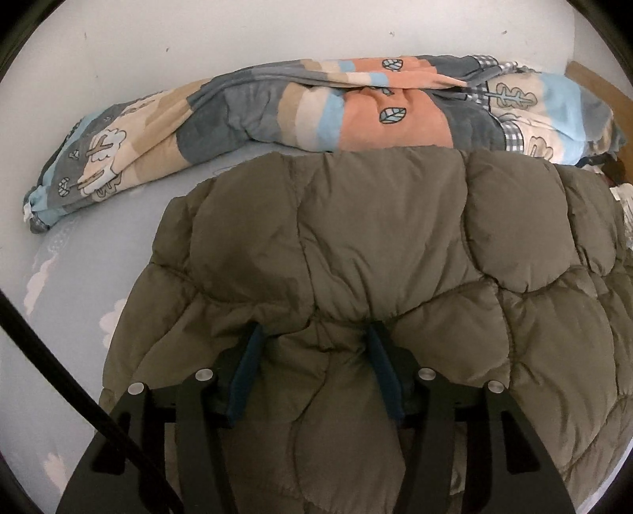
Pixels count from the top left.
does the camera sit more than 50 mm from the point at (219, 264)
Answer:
Yes.
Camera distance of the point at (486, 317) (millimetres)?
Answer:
Measured from the camera, the point at (486, 317) is 103 mm away.
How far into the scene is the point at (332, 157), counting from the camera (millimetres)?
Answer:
The z-distance from the camera to the point at (332, 157) is 131 mm.
